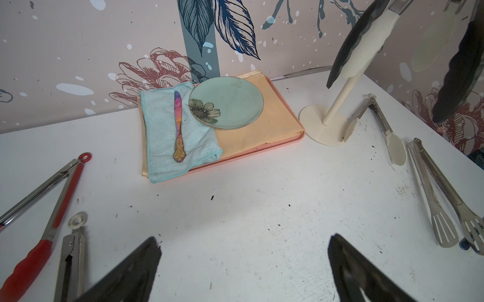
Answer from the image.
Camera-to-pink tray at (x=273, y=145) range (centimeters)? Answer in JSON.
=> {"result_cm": 40.7}
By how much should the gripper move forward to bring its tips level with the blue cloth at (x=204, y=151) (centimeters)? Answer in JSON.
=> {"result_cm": 23.9}
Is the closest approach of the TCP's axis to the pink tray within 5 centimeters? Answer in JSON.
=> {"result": false}
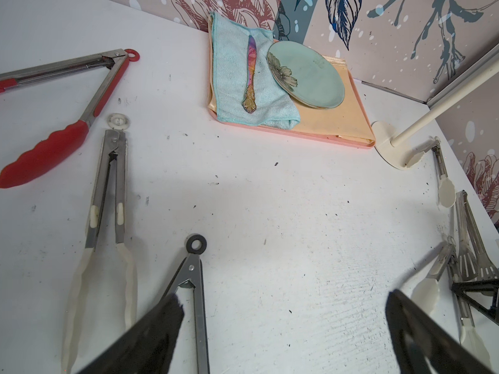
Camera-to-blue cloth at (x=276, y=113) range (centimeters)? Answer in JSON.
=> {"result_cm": 36.6}
